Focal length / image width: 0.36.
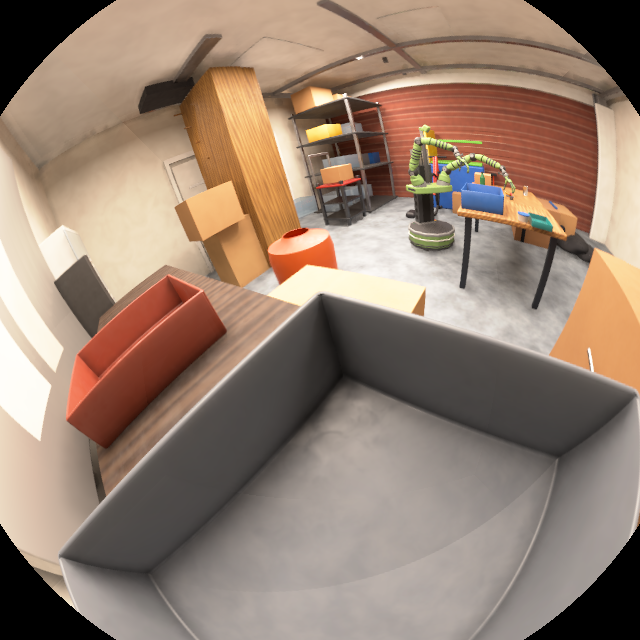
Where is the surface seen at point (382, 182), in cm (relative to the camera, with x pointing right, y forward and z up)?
(162.7, 506.1, 357.8)

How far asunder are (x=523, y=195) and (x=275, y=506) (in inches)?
135.64

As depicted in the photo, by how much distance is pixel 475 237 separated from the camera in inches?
103.61

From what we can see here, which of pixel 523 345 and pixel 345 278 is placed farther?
pixel 523 345

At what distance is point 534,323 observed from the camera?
132.6 centimetres

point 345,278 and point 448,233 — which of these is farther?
point 448,233

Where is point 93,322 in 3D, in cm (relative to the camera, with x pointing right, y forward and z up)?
(-172.2, 112.9, -1.9)

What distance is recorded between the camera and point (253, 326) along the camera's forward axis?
0.576 m

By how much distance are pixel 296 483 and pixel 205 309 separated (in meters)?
0.437

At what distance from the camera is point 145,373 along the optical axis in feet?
1.369

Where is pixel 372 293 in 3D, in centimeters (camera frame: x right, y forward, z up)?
(22.4, 95.5, 11.3)

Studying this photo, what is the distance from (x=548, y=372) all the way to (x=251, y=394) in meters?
0.307

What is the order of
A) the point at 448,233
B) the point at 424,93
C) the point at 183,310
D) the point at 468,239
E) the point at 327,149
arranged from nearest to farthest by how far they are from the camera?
the point at 183,310
the point at 468,239
the point at 448,233
the point at 424,93
the point at 327,149

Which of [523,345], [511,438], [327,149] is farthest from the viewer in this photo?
[327,149]

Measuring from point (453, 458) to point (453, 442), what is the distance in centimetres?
2.4

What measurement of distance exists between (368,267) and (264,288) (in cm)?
127.4

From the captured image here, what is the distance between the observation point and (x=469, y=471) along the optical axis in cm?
20.8

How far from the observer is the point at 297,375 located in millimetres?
292

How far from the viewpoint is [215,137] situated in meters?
2.007

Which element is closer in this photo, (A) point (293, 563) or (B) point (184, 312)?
(A) point (293, 563)

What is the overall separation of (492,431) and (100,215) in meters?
4.226

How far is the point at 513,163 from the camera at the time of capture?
268.4 centimetres

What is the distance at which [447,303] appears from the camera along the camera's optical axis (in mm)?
1788
